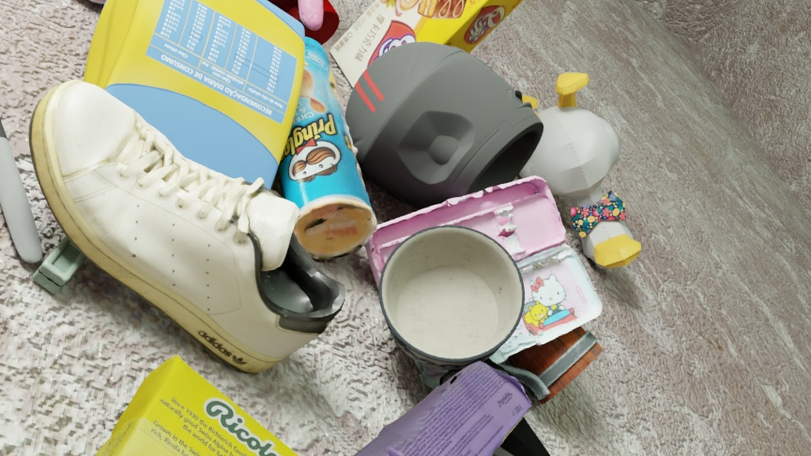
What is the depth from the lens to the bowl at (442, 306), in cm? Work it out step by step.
Edges: (379, 297), (524, 297)
Real size across the view ≈ 11.9 cm
Size in pixels = 524 - 379 = 145 px
Focal length ≈ 860 px
Distance = focal length * real size / size in pixels = 860 * 11.9 / 145 = 70.6 cm
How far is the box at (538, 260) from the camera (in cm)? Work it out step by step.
Edges: (375, 281), (556, 203)
Real size across the view ≈ 18.1 cm
Size in pixels = sqrt((556 - 375)^2 + (281 - 203)^2) = 197 px
Distance = focal length * real size / size in pixels = 860 * 18.1 / 197 = 79.0 cm
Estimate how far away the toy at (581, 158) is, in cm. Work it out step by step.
Edges: (556, 81), (640, 252)
Real size across the view ≈ 25.8 cm
Size in pixels = sqrt((640 - 556)^2 + (252 - 81)^2) = 191 px
Distance = focal length * real size / size in pixels = 860 * 25.8 / 191 = 116.2 cm
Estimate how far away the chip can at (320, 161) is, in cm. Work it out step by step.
Edges: (305, 39), (364, 243)
Real size across the view ≈ 19.5 cm
Size in pixels = sqrt((364 - 305)^2 + (243 - 39)^2) = 212 px
Distance = focal length * real size / size in pixels = 860 * 19.5 / 212 = 79.1 cm
